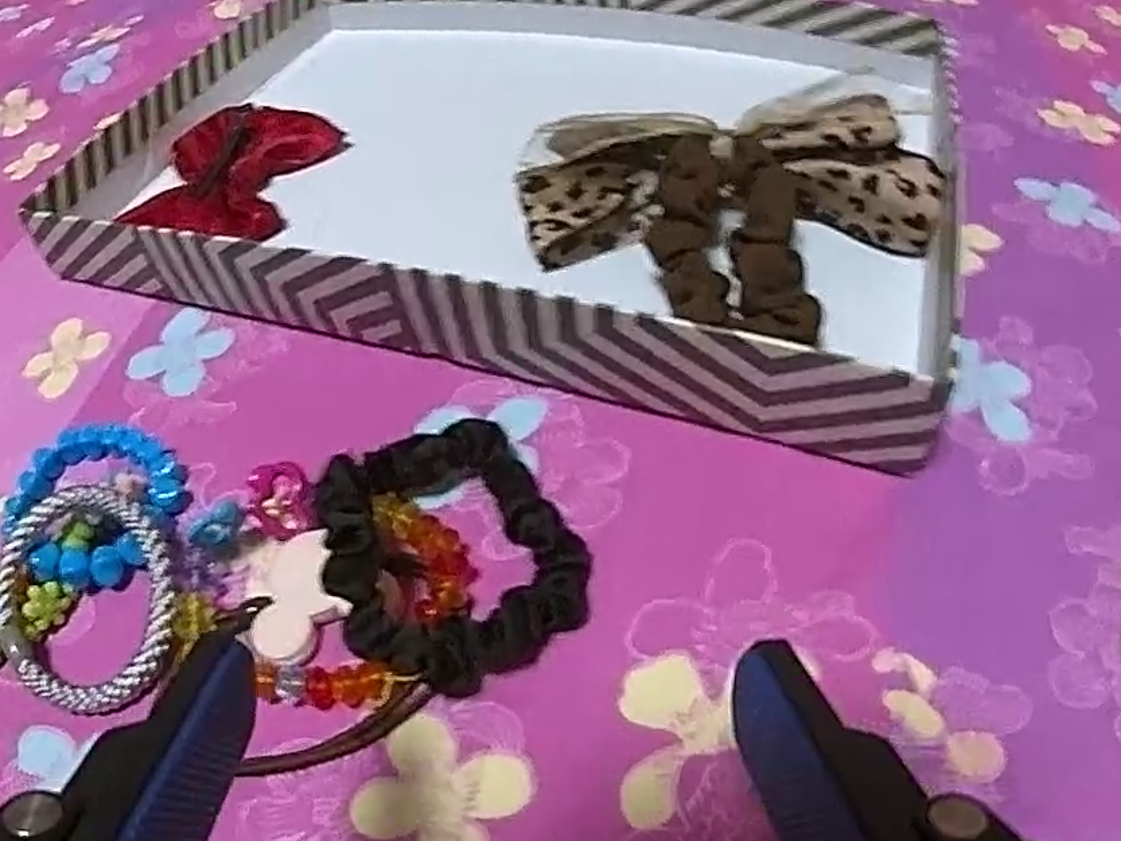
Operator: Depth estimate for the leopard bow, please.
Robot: 268 millimetres
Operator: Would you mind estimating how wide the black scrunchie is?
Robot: 54 millimetres
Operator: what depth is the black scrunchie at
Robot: 172 millimetres
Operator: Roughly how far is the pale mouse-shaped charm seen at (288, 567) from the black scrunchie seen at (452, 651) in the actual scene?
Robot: 50 millimetres
